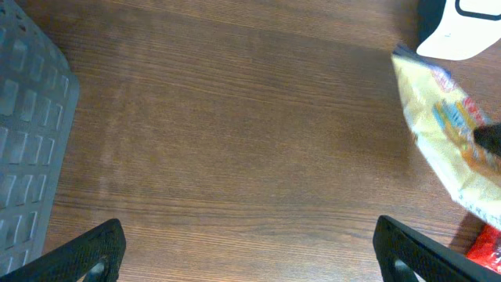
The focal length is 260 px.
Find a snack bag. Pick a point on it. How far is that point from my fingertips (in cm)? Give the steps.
Where the fingertips would meet: at (248, 231), depth ≈ 9.5 cm
Snack bag: at (444, 116), depth ≈ 25.1 cm
Forward = object depth - fingertip depth = 25.1 - 9.5 = 15.6 cm
Right of the fingertips ≈ 19.4 cm
Down from the fingertips ≈ -5.9 cm
Distance = √(forward² + right² + down²) = √(15.6² + 19.4² + (-5.9)²) = 25.6 cm
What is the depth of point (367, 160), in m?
0.345
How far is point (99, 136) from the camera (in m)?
0.313
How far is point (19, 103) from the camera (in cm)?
20.5
